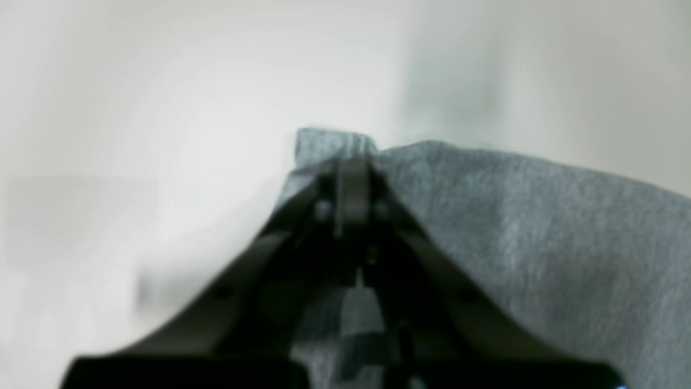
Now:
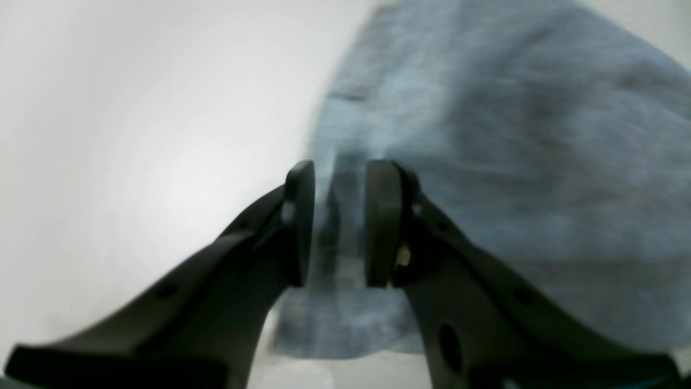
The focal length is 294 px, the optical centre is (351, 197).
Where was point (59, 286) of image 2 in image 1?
out of view
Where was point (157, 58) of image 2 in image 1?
out of view
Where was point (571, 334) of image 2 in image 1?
on the gripper
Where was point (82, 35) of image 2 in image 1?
out of view
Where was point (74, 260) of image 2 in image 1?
out of view
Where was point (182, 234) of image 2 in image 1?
out of view
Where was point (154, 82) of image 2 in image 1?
out of view
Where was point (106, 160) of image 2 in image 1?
out of view
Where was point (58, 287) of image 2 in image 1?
out of view
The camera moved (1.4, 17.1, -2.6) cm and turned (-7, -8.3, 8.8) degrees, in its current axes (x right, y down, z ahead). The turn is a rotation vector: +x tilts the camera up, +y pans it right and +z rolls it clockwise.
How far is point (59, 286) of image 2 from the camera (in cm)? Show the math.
Match in image 1: out of view, so can't triangulate
Estimated depth ≈ 14.8 cm
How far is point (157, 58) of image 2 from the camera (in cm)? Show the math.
Match in image 1: out of view, so can't triangulate
Estimated depth ≈ 13.5 cm
